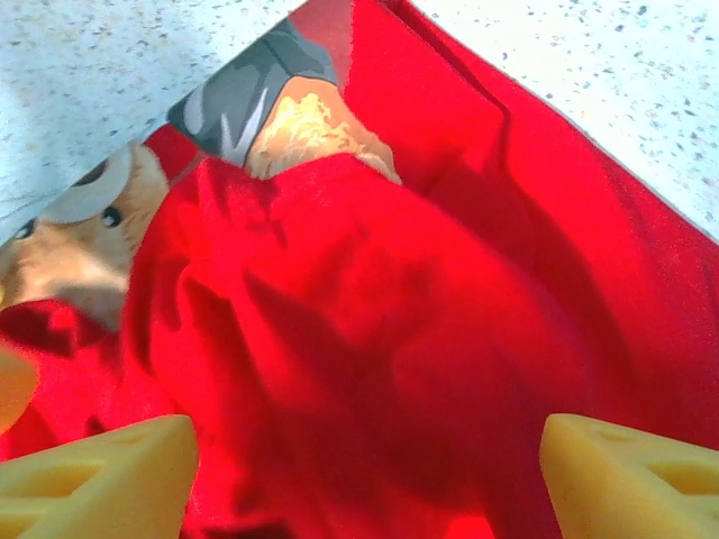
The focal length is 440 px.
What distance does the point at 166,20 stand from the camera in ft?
0.69

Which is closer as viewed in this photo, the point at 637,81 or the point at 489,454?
the point at 489,454

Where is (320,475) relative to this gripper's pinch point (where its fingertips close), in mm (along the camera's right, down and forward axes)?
(-11, 13, 11)

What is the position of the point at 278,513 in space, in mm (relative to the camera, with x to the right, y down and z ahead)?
(-21, 60, 110)

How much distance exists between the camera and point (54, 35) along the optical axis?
0.22 metres

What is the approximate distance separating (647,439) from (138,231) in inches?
6.50

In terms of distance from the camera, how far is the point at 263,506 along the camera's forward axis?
110 millimetres

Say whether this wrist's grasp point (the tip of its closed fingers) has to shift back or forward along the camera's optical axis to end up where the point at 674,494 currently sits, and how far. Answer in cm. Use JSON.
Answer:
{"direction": "back", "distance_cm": 3.4}

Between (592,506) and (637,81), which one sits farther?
(637,81)

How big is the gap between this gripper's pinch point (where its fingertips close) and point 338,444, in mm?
15

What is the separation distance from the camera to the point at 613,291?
0.479 feet

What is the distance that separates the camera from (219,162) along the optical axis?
130 mm

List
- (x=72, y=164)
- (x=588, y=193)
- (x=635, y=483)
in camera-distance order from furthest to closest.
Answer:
(x=72, y=164)
(x=588, y=193)
(x=635, y=483)

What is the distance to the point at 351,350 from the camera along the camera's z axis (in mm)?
110

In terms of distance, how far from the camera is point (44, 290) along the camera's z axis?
0.551ft

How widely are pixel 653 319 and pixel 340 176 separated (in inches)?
4.38

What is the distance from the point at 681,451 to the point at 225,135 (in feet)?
0.51

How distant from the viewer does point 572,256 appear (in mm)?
152

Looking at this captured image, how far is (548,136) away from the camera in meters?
0.16

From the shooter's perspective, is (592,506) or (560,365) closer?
(592,506)

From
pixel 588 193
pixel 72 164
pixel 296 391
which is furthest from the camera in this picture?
pixel 72 164

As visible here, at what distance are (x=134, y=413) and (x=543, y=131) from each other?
166 millimetres

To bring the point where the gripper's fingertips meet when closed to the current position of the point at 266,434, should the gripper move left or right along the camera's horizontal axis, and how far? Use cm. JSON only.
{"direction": "left", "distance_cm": 2.5}

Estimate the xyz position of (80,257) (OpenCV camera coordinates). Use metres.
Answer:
(-0.107, -0.006, 0.167)

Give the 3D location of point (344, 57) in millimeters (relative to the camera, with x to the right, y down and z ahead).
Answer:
(-6, -78, 158)

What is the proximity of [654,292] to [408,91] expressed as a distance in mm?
108

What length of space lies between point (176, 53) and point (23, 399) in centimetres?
16.6
